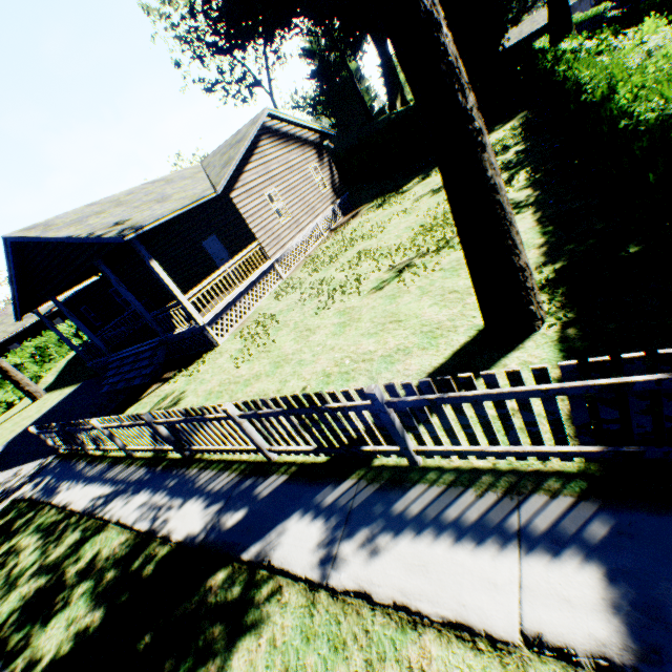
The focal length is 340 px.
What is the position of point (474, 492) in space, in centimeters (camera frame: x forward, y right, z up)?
(339, 139, -158)

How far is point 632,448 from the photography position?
9.27 ft

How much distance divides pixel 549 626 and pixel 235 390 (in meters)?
7.34

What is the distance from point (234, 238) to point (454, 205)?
12.9 metres

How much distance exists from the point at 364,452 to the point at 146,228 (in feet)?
32.3

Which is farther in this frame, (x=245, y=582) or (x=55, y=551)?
(x=55, y=551)

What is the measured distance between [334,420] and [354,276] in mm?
7461

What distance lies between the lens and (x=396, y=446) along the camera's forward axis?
4.09 meters

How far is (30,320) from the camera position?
3816 cm

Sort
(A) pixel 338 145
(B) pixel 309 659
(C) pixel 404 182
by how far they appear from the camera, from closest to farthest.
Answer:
(B) pixel 309 659 < (C) pixel 404 182 < (A) pixel 338 145

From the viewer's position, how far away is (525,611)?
2500mm

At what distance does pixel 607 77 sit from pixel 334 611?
9.34m

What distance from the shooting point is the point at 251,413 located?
4812 millimetres

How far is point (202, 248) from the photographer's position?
16.4 metres

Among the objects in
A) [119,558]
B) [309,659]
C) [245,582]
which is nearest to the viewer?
[309,659]

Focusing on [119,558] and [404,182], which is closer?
[119,558]

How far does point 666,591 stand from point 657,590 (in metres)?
0.04

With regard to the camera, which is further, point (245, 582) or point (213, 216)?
point (213, 216)

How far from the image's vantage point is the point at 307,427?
4.58 meters

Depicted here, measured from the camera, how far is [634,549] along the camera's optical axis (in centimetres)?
248

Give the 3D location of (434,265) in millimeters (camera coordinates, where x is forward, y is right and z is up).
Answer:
(8438, 2465, 1780)

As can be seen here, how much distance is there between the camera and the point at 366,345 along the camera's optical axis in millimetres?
7004

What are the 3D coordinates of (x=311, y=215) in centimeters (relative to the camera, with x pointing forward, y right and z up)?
(1858, -136, 665)
